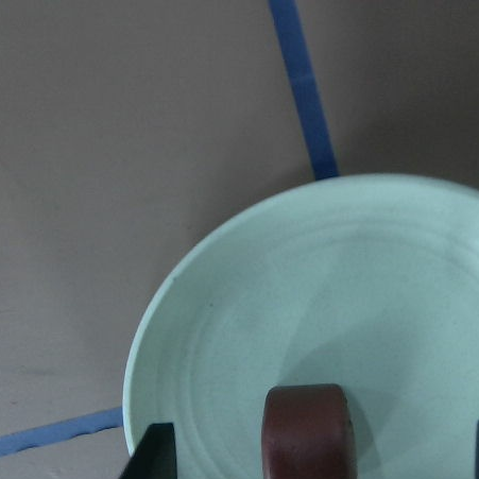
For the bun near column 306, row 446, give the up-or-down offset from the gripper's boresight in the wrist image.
0.7 in down
